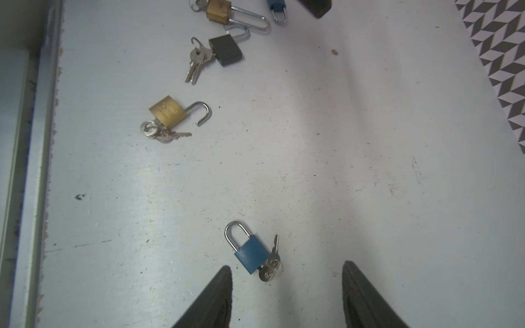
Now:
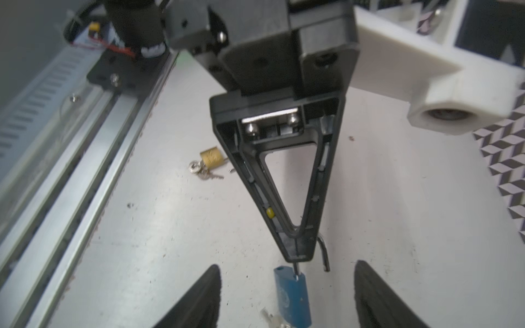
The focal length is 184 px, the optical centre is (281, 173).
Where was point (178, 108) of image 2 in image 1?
[97, 52]
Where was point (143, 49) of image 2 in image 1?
out of view
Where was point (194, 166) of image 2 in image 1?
[147, 129]
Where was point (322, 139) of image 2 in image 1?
moved
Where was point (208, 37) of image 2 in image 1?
moved
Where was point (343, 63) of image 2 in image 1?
moved
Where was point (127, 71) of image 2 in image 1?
out of view
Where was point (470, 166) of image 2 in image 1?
[465, 59]
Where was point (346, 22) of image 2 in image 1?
moved
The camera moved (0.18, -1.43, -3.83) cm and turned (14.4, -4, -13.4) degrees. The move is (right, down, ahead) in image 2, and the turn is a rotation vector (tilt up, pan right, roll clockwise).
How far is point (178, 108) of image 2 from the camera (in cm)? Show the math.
Same point in image 1: (97, 52)
Lens distortion: small, but non-square pixels can throw off triangulation
Depth by eye ≈ 27.6 cm
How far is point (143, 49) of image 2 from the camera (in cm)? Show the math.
Same point in image 1: out of view, so can't triangulate
Depth by eye ≈ 26.9 cm
